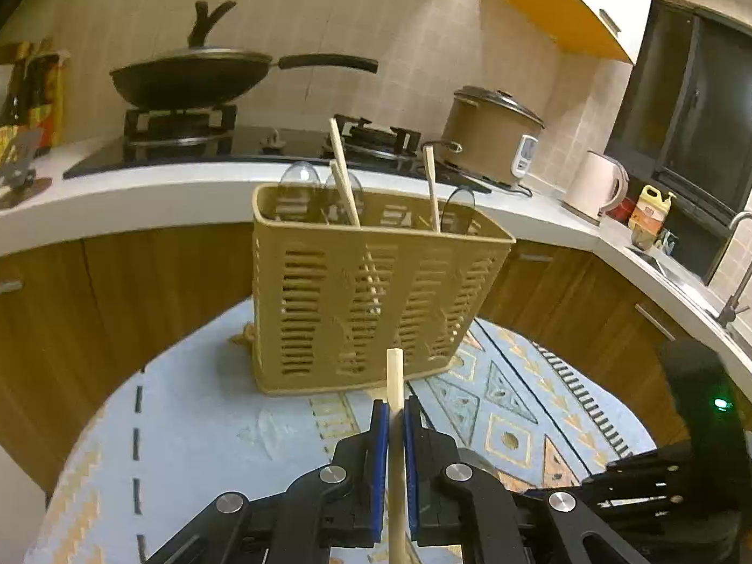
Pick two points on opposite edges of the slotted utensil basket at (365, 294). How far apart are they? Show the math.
Actual span ≈ 15.7 cm
Edge pixels: (383, 191), (383, 383)
Apparent span = 383 − 191 = 192 px
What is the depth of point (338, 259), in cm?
18.6
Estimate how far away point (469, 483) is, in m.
0.075
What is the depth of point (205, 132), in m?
0.427
